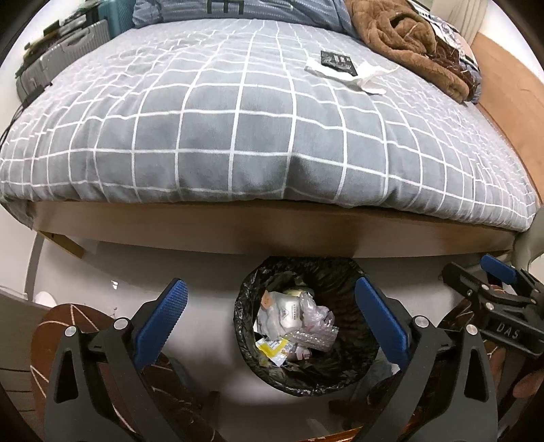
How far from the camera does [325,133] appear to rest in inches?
6.55

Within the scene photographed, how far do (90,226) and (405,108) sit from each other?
553 millimetres

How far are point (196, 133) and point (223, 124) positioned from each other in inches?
0.96

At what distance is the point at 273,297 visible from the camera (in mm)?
436

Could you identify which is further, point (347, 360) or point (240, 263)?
point (240, 263)

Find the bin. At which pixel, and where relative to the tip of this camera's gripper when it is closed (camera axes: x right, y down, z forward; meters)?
(306,326), offset (0.082, 0.200, 0.299)

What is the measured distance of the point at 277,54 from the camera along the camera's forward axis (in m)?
0.245

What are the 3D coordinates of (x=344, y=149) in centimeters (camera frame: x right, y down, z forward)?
(6.5, -6.5, 16.7)

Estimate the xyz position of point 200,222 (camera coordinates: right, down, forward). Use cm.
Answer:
(-9.1, -0.1, 26.3)

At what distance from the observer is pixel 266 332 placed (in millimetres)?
420

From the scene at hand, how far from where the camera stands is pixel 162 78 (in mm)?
165

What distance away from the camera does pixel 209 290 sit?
0.574 m

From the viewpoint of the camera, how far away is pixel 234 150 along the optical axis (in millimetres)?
163

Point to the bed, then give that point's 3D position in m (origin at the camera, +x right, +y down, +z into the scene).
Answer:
(258, 129), at (-0.009, -0.077, 0.161)

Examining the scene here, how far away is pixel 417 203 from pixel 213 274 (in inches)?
21.82

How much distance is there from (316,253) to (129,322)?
0.345m

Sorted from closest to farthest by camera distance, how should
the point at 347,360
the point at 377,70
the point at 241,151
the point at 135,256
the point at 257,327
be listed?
the point at 241,151 → the point at 377,70 → the point at 347,360 → the point at 257,327 → the point at 135,256

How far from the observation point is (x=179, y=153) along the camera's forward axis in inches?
6.34

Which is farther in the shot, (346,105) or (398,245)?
(398,245)
